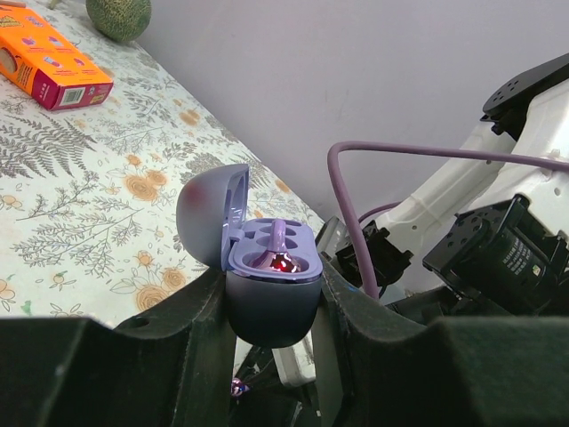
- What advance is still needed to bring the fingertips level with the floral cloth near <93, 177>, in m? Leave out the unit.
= 0.214
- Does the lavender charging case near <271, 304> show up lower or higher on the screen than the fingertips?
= lower
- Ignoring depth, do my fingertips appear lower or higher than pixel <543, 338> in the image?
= higher
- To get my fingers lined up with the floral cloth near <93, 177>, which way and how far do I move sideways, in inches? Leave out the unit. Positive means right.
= -8.6
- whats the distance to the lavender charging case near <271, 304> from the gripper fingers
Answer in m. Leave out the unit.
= 0.061
